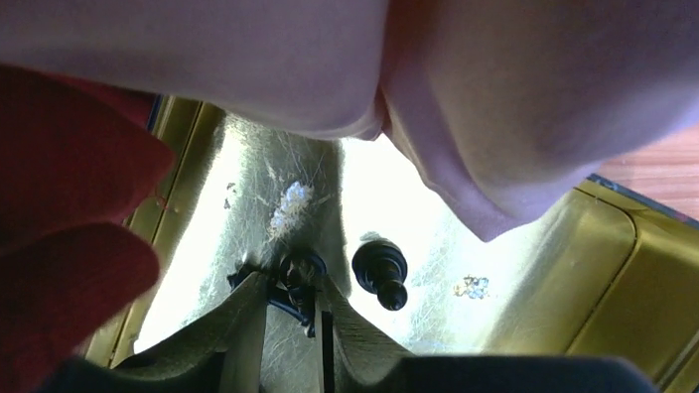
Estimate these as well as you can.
whats the distance gripper tips -> the tray at x=645, y=290
No need to be exact. Spell it out. Answer: Thirteen centimetres.
